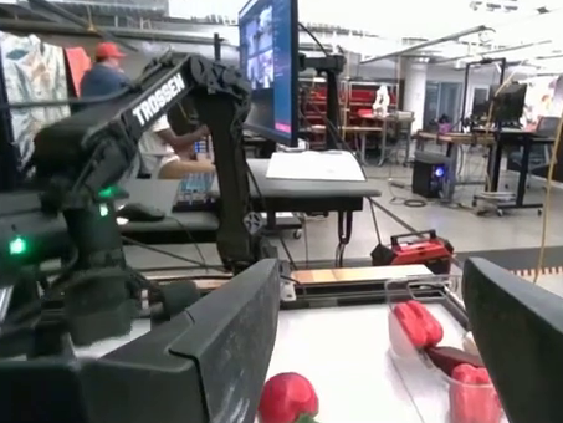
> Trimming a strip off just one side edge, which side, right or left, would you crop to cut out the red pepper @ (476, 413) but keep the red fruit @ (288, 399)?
right
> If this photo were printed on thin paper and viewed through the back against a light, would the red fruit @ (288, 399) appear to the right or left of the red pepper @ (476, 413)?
right
